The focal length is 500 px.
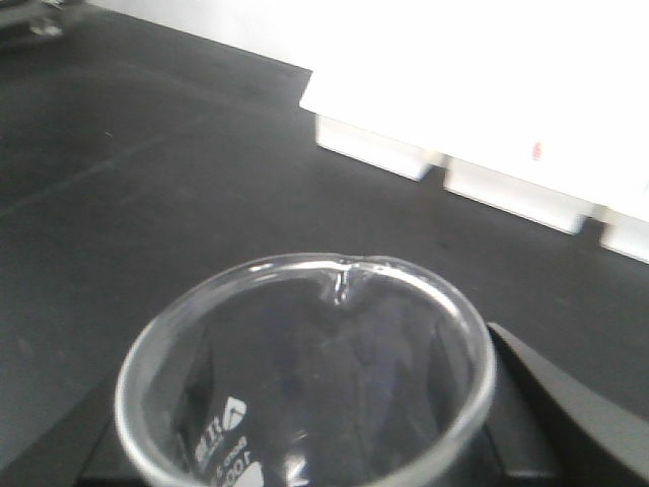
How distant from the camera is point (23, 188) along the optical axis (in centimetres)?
48.6

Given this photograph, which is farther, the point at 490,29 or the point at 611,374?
the point at 490,29

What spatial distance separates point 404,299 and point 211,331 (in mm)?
41

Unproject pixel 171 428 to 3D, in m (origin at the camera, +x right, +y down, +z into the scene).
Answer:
(-0.026, 0.035, 0.086)

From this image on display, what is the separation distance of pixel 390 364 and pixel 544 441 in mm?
41

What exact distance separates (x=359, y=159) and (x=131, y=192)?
250 mm

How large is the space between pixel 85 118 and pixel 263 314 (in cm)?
58.9

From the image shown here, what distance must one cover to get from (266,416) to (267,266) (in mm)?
34

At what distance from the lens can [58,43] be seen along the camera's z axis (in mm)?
807

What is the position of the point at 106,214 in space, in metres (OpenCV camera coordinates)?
(-0.199, -0.012, 0.463)

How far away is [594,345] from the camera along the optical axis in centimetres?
38.5

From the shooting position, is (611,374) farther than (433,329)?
Yes

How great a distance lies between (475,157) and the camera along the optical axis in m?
0.480

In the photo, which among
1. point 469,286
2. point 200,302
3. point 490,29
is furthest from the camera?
point 490,29

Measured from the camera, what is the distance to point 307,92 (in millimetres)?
548

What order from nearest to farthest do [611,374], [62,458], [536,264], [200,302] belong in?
[62,458], [200,302], [611,374], [536,264]

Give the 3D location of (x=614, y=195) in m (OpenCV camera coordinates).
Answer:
(0.252, -0.028, 0.437)

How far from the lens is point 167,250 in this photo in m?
0.431

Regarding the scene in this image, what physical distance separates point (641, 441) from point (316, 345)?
0.067 meters

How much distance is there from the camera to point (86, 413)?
7.9 cm

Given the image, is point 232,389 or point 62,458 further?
point 232,389

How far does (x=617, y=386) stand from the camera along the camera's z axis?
0.356m

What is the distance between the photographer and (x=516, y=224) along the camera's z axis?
1.659 ft
